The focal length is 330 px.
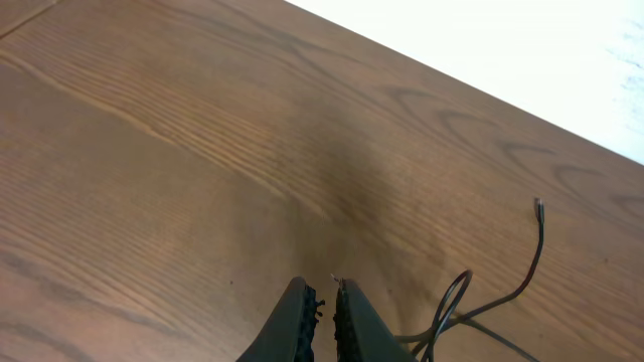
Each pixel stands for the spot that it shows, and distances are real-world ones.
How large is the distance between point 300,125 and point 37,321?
35.6cm

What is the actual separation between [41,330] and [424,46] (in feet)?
2.04

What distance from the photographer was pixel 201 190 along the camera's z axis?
39.5cm

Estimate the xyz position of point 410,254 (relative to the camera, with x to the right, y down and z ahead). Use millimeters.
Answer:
(107, 91, 405)

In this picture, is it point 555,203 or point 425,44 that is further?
point 425,44

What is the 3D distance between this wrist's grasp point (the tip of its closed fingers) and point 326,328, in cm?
27.8

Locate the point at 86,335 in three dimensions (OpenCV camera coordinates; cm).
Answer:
(-22.7, 14.7, 30.8)

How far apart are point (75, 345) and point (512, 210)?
21.24 inches

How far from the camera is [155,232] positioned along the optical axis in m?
0.36

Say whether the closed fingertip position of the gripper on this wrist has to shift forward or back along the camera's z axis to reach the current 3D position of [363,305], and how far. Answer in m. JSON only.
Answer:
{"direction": "back", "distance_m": 0.019}

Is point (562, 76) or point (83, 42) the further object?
point (562, 76)

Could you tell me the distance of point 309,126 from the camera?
18.43 inches

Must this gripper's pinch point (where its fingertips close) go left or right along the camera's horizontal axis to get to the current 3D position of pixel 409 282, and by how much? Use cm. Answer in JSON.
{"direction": "right", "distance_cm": 10.3}

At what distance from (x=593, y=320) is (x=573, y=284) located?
4.6 cm

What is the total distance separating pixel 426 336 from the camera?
0.36 metres

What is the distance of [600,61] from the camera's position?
1.528 ft

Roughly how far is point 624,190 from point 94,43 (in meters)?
0.85

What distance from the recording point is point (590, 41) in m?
0.45

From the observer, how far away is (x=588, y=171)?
528 millimetres

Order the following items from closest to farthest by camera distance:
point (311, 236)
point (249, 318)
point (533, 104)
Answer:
point (249, 318) < point (311, 236) < point (533, 104)

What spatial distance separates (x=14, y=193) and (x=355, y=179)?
391 millimetres

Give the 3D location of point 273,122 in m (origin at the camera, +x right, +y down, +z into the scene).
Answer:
(-0.071, -0.083, 0.459)

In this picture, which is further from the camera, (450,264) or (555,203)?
(555,203)

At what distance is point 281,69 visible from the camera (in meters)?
0.51

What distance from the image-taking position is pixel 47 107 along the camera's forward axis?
408 millimetres

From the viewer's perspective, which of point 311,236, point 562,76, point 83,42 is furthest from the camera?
point 562,76

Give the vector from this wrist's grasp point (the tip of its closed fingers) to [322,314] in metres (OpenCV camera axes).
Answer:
(-0.001, 0.110, 0.257)
